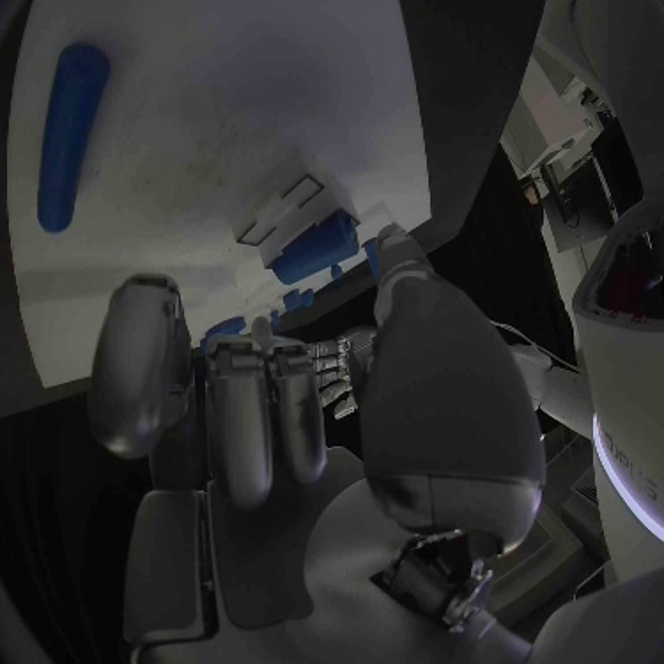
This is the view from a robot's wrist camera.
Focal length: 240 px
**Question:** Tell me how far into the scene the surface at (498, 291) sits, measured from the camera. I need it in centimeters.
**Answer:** 114.3

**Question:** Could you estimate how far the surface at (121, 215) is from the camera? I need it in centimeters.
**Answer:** 7.6

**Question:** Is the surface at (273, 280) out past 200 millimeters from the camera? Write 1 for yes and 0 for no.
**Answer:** 1

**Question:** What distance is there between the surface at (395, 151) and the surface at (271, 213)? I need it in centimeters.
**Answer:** 9.1

